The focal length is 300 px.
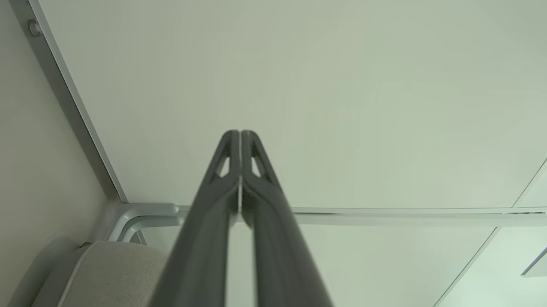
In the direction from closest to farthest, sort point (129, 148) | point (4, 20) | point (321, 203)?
point (4, 20), point (129, 148), point (321, 203)

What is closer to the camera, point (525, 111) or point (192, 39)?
point (192, 39)

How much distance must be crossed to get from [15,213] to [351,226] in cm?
87.4

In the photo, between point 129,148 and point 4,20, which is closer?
point 4,20

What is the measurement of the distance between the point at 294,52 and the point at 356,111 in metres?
0.196

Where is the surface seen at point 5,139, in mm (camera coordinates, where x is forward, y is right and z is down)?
(495, -526, -23)

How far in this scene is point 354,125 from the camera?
2.256ft

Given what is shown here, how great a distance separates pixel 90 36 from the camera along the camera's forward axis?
1.711ft

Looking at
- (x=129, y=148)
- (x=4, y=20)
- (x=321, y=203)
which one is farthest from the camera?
(x=321, y=203)

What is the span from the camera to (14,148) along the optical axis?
1.701ft

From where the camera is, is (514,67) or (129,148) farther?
(129,148)

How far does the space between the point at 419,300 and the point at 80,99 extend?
1430 mm

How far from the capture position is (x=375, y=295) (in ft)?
4.145

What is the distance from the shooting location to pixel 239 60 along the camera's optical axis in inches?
22.52

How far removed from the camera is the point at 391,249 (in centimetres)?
103.5

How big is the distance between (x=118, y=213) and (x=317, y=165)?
0.624m

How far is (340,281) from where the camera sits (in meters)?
1.177

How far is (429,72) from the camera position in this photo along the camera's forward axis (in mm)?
600

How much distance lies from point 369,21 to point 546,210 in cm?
81.0

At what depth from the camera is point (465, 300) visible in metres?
1.381

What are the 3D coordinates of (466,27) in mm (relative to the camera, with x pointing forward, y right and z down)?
(539, 346, -227)

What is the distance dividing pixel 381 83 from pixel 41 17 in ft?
2.306

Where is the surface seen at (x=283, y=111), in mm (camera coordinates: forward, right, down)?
(660, 25, -96)
